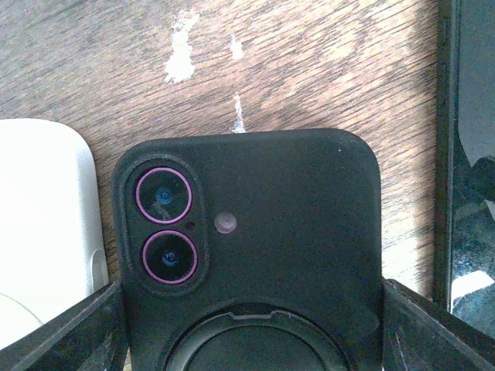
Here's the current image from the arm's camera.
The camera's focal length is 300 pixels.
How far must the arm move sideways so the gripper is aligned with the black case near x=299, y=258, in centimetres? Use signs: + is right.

1.3

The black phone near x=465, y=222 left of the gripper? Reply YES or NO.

NO

